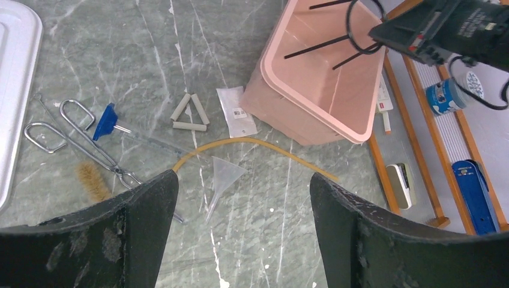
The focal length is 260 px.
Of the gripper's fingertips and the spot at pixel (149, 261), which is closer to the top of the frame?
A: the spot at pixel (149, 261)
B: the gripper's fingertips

B

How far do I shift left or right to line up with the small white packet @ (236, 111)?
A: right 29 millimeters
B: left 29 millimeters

B

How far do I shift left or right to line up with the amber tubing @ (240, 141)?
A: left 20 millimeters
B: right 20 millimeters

A

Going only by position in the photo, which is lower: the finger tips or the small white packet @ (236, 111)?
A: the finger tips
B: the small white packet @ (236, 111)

A

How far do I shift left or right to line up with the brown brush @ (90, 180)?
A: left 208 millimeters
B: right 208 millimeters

A

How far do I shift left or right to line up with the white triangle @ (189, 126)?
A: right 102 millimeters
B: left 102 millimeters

B

